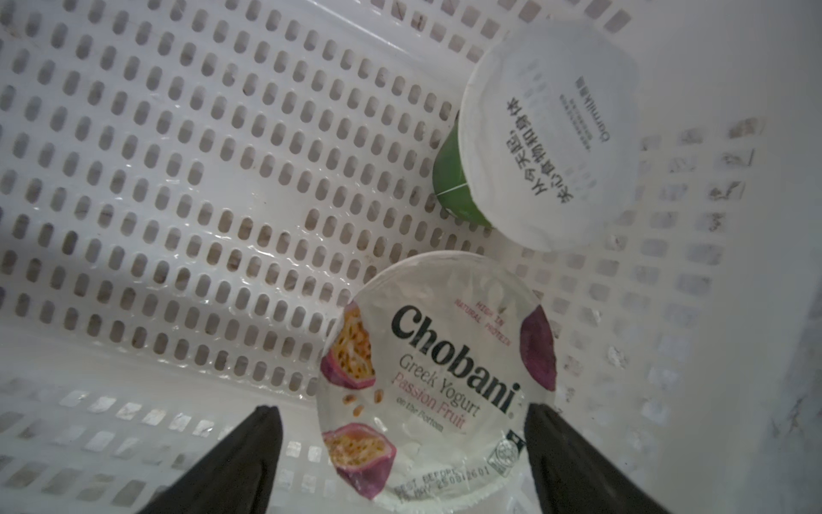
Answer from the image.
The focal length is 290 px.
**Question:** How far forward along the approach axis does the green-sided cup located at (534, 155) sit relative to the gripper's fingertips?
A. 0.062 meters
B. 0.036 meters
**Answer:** B

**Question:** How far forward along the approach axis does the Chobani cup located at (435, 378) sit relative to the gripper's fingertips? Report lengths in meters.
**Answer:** 0.015 meters.

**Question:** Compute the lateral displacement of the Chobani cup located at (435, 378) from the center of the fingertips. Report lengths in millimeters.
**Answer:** Right by 11 millimeters.

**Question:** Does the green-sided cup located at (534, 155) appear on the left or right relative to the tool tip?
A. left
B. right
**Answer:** B

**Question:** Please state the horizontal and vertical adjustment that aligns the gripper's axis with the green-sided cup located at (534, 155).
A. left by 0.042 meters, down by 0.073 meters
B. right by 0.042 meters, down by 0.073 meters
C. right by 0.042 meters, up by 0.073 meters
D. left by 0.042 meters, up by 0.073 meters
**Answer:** C

